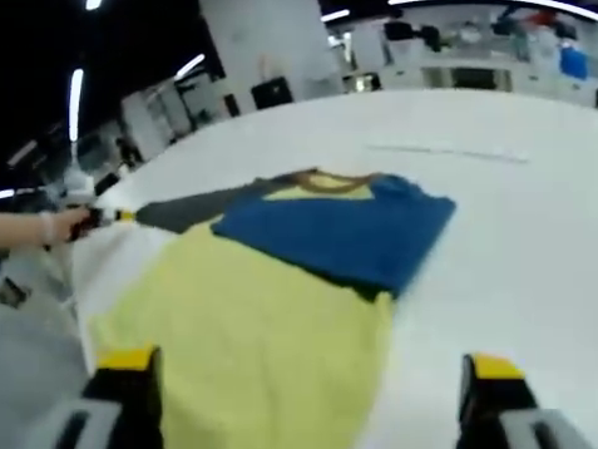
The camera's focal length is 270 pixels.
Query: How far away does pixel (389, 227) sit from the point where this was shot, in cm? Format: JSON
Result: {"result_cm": 25.9}
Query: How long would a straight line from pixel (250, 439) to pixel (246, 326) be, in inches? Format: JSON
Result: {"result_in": 4.1}
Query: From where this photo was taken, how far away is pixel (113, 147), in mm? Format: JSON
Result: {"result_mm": 4240}
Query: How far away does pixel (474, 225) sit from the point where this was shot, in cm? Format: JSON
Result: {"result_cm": 23.4}
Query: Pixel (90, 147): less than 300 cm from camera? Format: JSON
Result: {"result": false}
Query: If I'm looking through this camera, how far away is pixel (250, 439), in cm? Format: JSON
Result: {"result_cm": 13.2}
